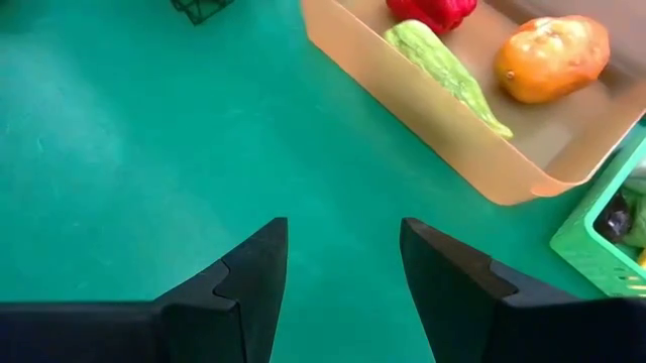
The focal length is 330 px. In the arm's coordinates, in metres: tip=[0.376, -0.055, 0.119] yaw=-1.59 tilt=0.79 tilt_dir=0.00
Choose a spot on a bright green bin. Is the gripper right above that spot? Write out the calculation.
Bright green bin: pixel (602, 260)
Spot straight below the gripper: (339, 282)
Offset right in the image ≈ 0.153 m
Offset up in the image ≈ 0.009 m
Image right, in the arm's axes = (cos(yaw), sin(yaw)) = (cos(-1.59), sin(-1.59)) = (-0.019, -1.000)
Image up, in the arm's axes = (-sin(yaw), cos(yaw)) = (1.000, -0.019)
Move = offset right × image right + offset up × image up = 0.153 × (-0.019, -1.000) + 0.009 × (1.000, -0.019) = (0.006, -0.153) m
New position = tip + move = (0.376, -0.055) + (0.006, -0.153) = (0.382, -0.208) m
Length of the move = √(0.006² + (-0.153)²) = 0.153 m
Lined up (within 0.02 m)? 0.153 ≥ 0.02, so no
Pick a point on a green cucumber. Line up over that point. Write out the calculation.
Green cucumber: pixel (409, 35)
Spot straight below the gripper: (339, 282)
Offset right in the image ≈ 0.055 m
Offset up in the image ≈ 0.176 m
Image right, in the arm's axes = (cos(yaw), sin(yaw)) = (cos(-1.59), sin(-1.59)) = (-0.019, -1.000)
Image up, in the arm's axes = (-sin(yaw), cos(yaw)) = (1.000, -0.019)
Move = offset right × image right + offset up × image up = 0.055 × (-0.019, -1.000) + 0.176 × (1.000, -0.019) = (0.175, -0.058) m
New position = tip + move = (0.376, -0.055) + (0.175, -0.058) = (0.551, -0.113) m
Length of the move = √(0.175² + (-0.058)²) = 0.184 m
Already lined up (within 0.02 m)? 0.184 ≥ 0.02, so no
